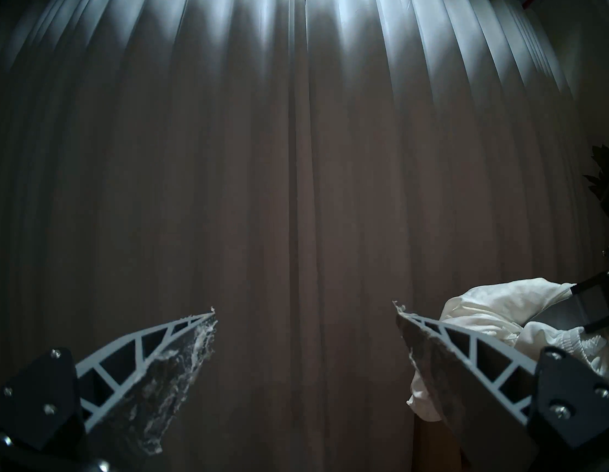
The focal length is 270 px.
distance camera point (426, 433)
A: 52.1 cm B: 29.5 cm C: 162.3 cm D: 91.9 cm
D
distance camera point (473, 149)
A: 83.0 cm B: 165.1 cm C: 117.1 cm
C
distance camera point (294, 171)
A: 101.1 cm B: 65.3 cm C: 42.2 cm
A
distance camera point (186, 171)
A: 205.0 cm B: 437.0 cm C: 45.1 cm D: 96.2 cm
D
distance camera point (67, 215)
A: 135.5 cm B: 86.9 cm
B
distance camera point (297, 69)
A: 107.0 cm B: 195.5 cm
A
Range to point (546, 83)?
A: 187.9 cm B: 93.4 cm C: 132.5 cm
C
